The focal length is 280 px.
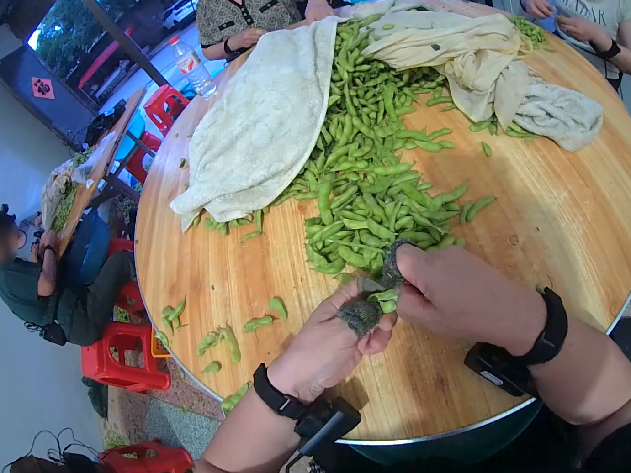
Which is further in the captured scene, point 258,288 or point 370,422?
point 258,288

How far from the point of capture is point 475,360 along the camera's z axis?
20.9cm

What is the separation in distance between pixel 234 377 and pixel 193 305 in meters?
0.137

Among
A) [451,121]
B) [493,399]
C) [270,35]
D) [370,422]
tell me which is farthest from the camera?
[270,35]

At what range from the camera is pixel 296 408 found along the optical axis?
22.8cm

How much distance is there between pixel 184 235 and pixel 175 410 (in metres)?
1.309

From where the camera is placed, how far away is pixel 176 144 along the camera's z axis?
673mm

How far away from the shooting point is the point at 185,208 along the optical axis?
0.431 meters

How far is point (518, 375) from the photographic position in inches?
6.79

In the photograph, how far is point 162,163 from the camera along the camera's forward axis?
661 millimetres

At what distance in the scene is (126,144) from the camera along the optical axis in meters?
1.404

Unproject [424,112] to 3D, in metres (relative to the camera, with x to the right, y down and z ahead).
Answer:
(0.167, -0.201, 0.391)

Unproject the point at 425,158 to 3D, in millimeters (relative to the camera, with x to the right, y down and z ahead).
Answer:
(148, -109, 353)

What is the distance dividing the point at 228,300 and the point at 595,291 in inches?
18.91

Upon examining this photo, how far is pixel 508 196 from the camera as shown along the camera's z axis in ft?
0.934

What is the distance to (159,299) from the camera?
450 millimetres

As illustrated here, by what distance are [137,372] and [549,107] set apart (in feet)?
6.013

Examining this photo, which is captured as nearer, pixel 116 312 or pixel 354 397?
pixel 354 397

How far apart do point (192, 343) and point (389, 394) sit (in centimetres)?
29.2

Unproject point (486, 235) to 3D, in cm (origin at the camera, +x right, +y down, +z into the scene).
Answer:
(19.5, -0.3, 27.8)

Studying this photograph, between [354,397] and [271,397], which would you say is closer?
[271,397]

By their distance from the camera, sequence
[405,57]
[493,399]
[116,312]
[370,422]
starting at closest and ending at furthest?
[493,399], [370,422], [405,57], [116,312]

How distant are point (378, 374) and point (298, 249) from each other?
18.7 centimetres
